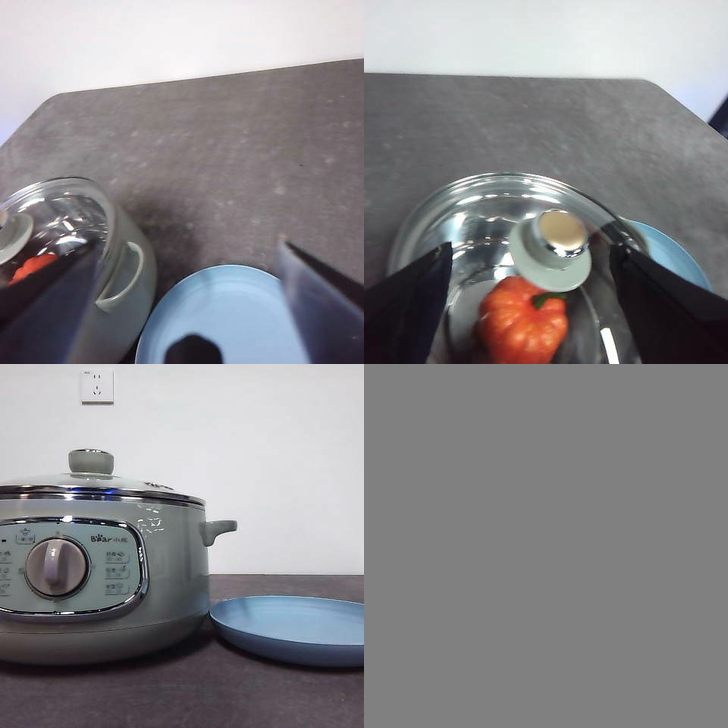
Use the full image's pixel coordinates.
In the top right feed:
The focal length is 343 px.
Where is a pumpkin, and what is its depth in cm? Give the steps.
Position in the image: (523, 321)
Edges: (480, 320), (568, 320)
Size in the image = 568 - 480 = 88 px
Physical size ≈ 7.6 cm
Distance from the camera = focal length · physical size / size in the image = 343 · 7.6 / 88 = 29.6 cm
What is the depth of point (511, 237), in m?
0.28
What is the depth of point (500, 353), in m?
0.28
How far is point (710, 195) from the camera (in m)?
0.74
